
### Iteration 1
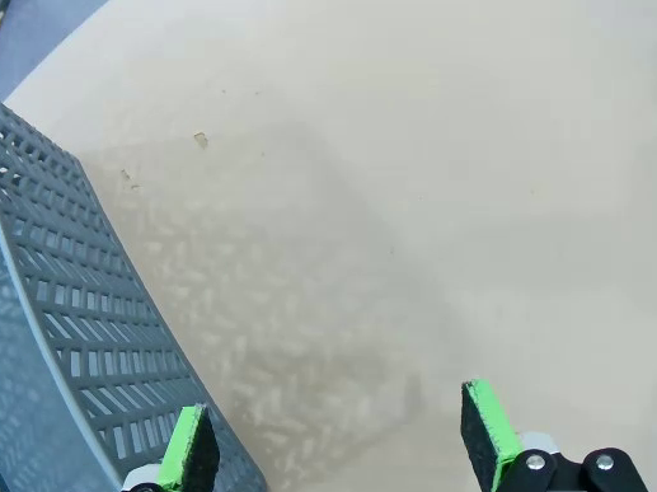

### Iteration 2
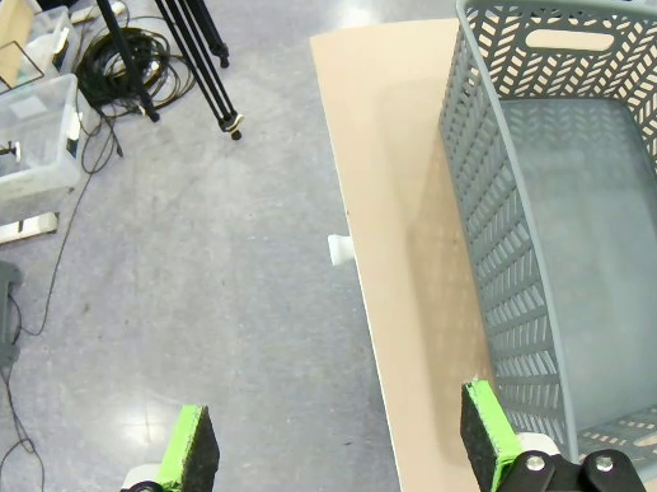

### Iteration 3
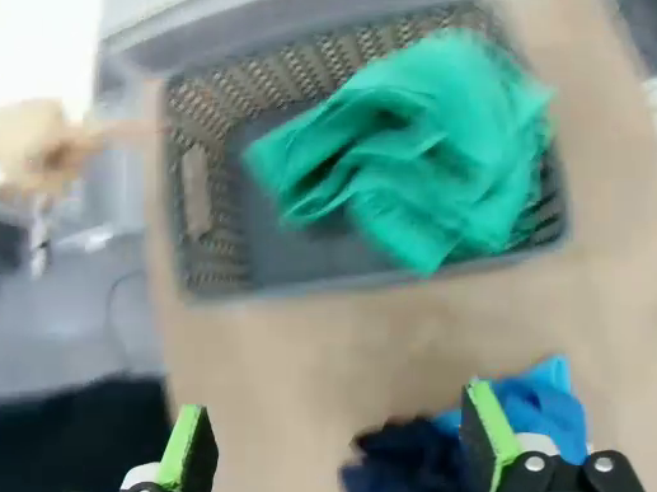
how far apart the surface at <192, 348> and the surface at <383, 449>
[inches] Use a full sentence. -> The vector from the surface at <192, 348> to the surface at <383, 449> has a length of 9.4 in.
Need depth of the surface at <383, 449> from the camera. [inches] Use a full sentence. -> The range from the camera to the surface at <383, 449> is 14.4 in.
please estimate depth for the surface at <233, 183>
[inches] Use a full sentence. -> By my estimate, the surface at <233, 183> is 18.9 in from the camera.
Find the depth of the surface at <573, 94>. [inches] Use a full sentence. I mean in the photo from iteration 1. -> By my estimate, the surface at <573, 94> is 10.1 in from the camera.
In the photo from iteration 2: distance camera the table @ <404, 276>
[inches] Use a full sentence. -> The photo places the table @ <404, 276> at a depth of 13.2 in.
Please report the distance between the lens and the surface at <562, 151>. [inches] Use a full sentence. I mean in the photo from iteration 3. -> The surface at <562, 151> sits 16.3 in from the camera.
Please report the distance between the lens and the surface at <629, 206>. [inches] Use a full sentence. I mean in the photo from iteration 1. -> The camera sees the surface at <629, 206> at a depth of 9.4 in.
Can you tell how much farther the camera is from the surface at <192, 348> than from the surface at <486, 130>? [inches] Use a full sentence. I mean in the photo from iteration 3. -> The surface at <192, 348> sits deeper in the scene than the surface at <486, 130>, by 7.9 in.
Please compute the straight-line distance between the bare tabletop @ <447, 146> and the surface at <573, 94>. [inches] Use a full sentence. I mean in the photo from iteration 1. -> A straight line from the bare tabletop @ <447, 146> to the surface at <573, 94> would be 3.8 in long.
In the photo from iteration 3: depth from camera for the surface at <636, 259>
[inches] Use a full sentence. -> The estimated depth of the surface at <636, 259> from the camera is 15.1 in.
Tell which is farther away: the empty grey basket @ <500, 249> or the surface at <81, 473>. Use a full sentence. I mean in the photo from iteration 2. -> Ranking the empty grey basket @ <500, 249> and the surface at <81, 473> by depth, the farther comes out as the surface at <81, 473>.
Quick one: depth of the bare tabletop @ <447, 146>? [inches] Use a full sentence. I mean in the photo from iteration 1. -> The z-distance from the camera to the bare tabletop @ <447, 146> is 10.3 in.
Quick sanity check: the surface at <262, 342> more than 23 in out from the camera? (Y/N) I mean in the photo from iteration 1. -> N
